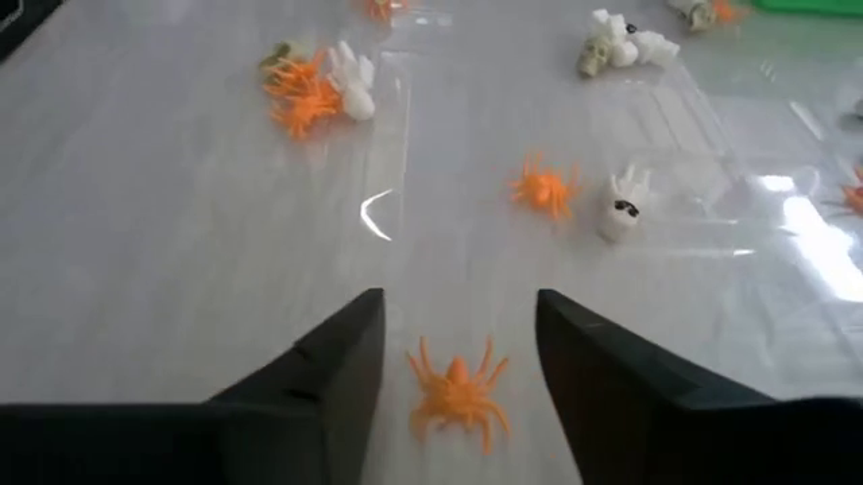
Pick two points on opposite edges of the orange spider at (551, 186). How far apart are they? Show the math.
True span ≈ 2.2 cm
Endpoints: (522, 174), (573, 196)
Span in the image = √((573 - 522)² + (196 - 174)²) = 56 px
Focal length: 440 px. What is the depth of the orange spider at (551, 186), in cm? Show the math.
Distance from the camera = focal length × true span / span in the image = 440 × 2.2 / 56 = 17.3 cm
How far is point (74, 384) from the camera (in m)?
0.12
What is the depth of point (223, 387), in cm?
12.0
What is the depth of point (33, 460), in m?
0.03
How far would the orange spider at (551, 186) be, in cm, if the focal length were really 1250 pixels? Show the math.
Distance from the camera = focal length × true span / span in the image = 1250 × 2.2 / 56 = 49.1 cm
